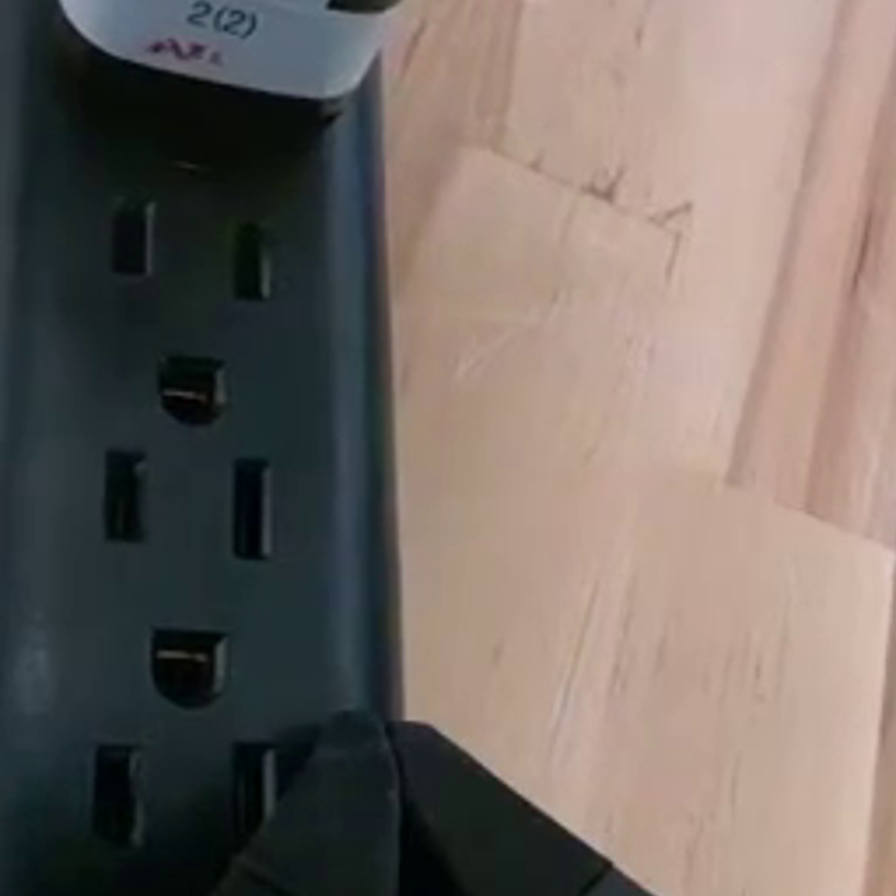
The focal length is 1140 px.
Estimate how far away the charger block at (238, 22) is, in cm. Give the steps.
Real size ~ 3.4 cm
Edges: (68, 22), (393, 22)
Size in the image = 393 - 68 = 325 px
Distance from the camera = focal length * real size / size in the image = 1140 * 3.4 / 325 = 11.9 cm
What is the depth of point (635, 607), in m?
0.162
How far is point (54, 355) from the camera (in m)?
0.117
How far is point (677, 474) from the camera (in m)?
0.169
